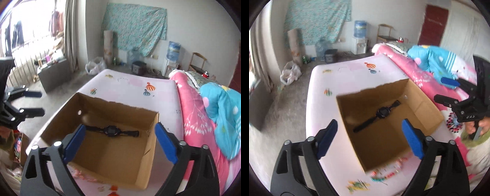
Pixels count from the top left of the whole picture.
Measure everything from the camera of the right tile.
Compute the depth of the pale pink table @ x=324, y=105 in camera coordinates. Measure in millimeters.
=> 360 millimeters
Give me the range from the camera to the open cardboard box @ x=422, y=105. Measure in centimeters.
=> 34.1 centimeters
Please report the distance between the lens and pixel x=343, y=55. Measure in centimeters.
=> 172.5 centimeters
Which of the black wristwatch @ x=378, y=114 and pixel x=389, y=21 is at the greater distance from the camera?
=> Pixel x=389, y=21
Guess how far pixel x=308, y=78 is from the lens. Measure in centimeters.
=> 115.6 centimeters
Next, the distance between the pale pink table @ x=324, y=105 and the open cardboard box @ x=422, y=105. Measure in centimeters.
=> 41.2 centimeters
